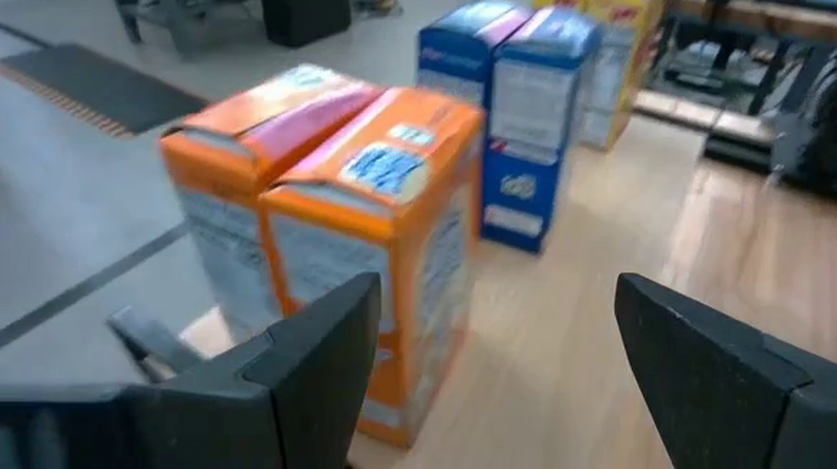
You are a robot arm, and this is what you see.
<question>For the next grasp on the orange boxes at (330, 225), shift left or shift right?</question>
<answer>left</answer>
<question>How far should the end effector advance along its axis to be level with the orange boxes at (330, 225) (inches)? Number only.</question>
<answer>0.8</answer>
